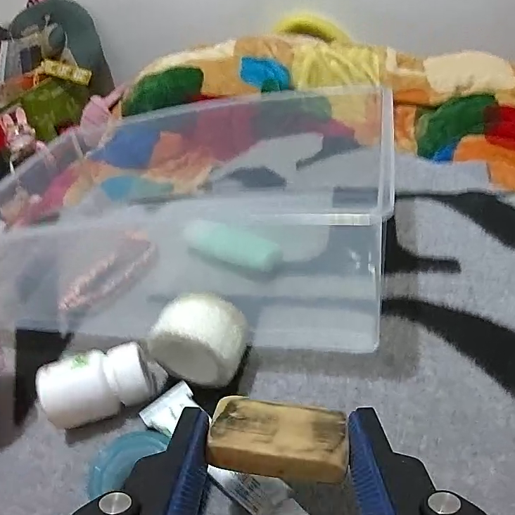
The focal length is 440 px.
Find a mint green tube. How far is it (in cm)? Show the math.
Position in the image: (233, 245)
Edges: (183, 234), (282, 258)
Span in the image = √((282 − 183)² + (258 − 234)²) = 102 px
Physical span ≈ 3.9 cm
Distance from the camera = focal length × physical span ÷ span in the image = 440 × 3.9 ÷ 102 = 16.8 cm
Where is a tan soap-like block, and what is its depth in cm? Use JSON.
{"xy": [280, 436], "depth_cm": 11.8}
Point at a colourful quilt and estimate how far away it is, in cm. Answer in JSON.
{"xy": [494, 115], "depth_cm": 54.0}
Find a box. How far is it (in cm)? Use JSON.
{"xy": [381, 214], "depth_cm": 13.7}
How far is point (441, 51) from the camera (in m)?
1.34
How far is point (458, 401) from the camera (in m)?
0.16
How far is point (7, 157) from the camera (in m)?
1.09
